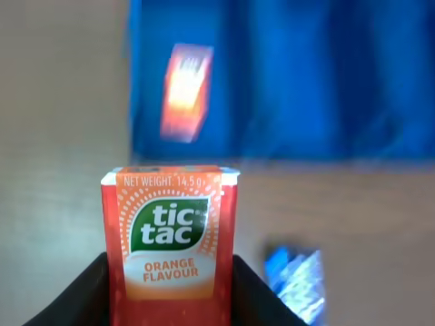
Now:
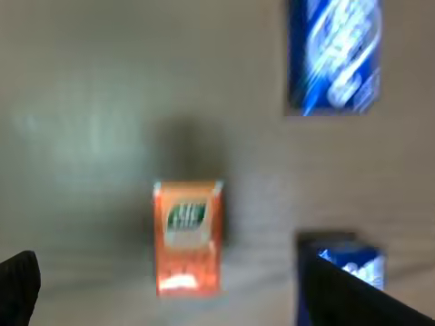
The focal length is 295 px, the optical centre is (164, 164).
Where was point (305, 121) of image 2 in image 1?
out of view
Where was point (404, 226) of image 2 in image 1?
out of view
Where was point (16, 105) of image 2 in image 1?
out of view
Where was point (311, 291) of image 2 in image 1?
on the gripper
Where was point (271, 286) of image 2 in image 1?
out of view
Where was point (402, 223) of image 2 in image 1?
out of view
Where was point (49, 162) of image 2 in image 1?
out of view
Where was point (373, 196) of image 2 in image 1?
out of view
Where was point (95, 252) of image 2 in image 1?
out of view
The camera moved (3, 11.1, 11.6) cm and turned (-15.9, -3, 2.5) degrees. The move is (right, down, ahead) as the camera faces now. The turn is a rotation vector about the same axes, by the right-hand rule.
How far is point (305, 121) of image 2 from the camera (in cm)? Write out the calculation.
In image 1: out of view, so can't triangulate
Depth ≈ 17.3 cm
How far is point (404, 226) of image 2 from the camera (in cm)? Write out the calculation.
In image 1: out of view, so can't triangulate
Depth ≈ 17.9 cm
